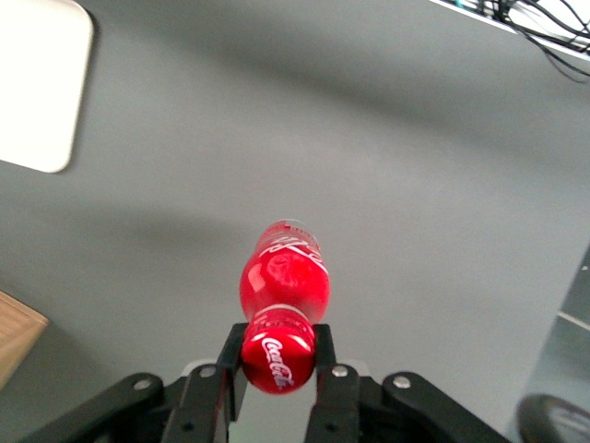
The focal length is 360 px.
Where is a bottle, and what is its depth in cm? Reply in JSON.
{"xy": [286, 281], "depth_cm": 17.3}
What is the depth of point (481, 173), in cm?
64.8
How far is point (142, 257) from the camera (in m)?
0.62
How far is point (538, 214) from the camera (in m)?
0.68
